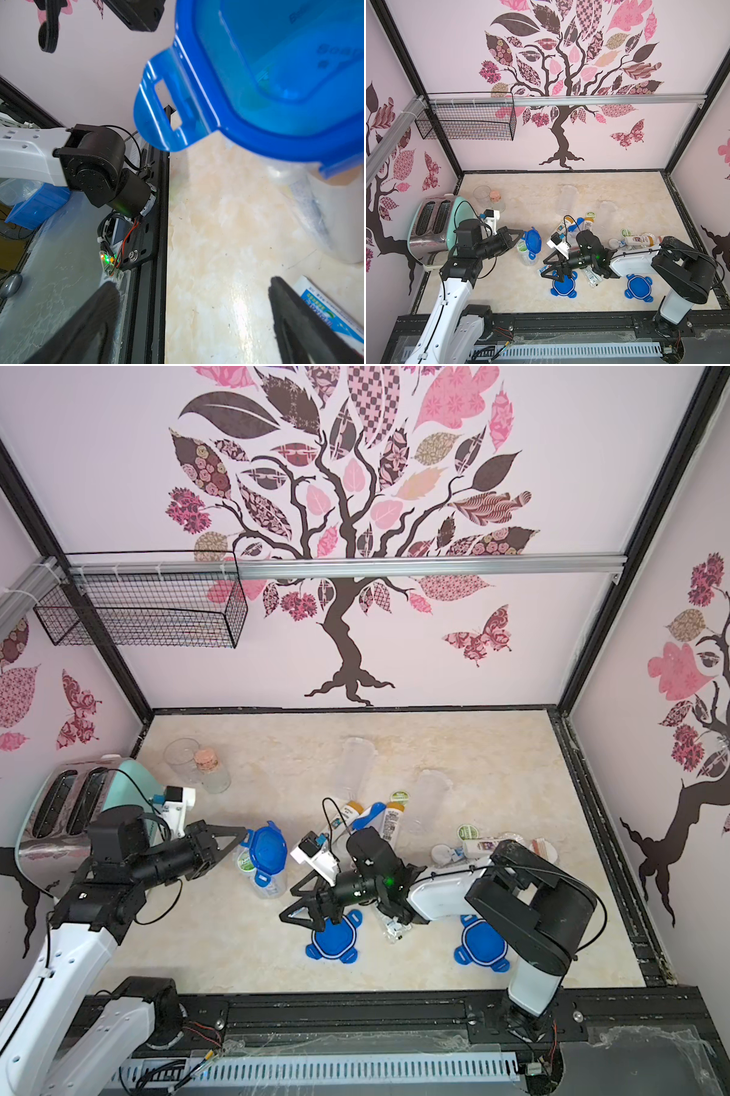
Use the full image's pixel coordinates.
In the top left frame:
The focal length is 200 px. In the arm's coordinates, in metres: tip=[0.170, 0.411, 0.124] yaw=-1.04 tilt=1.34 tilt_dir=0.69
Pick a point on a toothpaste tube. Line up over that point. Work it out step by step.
Toothpaste tube: pixel (347, 321)
Going straight down, the gripper lands at: (274, 341)
Gap right in the image ≈ 0.053 m
Gap up in the image ≈ 0.004 m
Image right, in the arm's axes = (cos(yaw), sin(yaw)) = (cos(-1.04), sin(-1.04)) = (0.506, -0.862)
Image up, in the arm's axes = (-sin(yaw), cos(yaw)) = (0.862, 0.506)
Move = gap right × image right + gap up × image up = 0.053 × (0.506, -0.862) + 0.004 × (0.862, 0.506) = (0.030, -0.044) m
Target = tip + move = (0.170, 0.411) + (0.030, -0.044) = (0.200, 0.367) m
Length of the move = √(0.030² + (-0.044)²) = 0.053 m
Lined up to begin with (within 0.02 m)? 0.053 ≥ 0.02, so no
